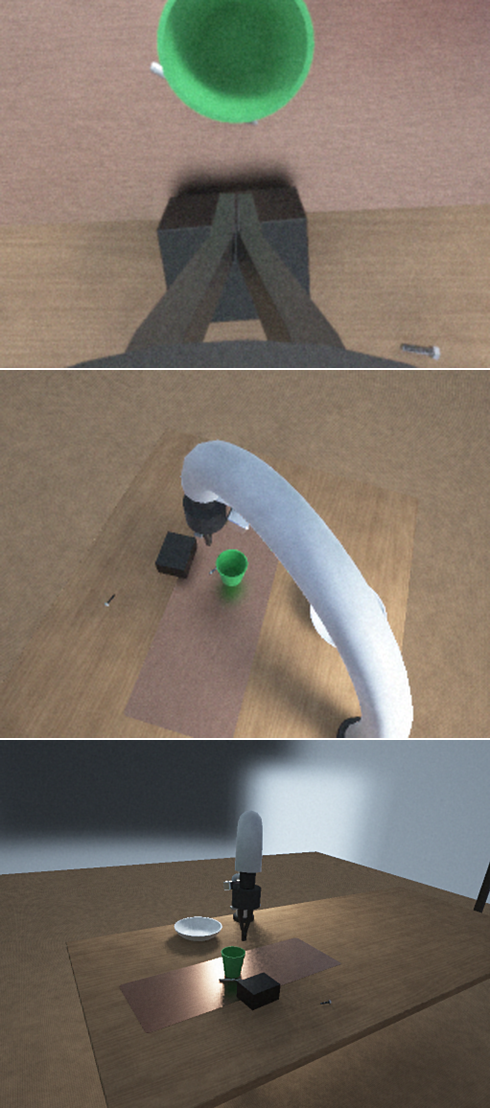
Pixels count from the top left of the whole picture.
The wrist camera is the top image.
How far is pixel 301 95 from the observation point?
267 mm

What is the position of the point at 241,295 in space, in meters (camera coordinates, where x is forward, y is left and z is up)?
(0.266, 0.002, -0.073)

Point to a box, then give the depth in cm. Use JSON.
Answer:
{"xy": [196, 225], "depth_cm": 25.0}

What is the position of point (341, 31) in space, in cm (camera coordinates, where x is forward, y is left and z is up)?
(25.1, -6.3, 9.9)

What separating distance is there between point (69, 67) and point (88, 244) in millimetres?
135

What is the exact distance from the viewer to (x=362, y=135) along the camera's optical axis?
0.28 metres

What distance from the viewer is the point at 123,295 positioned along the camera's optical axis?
1.077 ft

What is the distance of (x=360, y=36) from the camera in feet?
0.83

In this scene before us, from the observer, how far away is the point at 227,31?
24.6cm

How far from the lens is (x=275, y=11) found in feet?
0.70

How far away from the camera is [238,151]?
0.925 ft

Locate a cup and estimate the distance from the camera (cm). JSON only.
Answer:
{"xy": [235, 42], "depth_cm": 24.9}

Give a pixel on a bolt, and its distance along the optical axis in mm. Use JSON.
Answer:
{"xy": [422, 350], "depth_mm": 345}

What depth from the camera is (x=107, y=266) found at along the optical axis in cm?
31.8
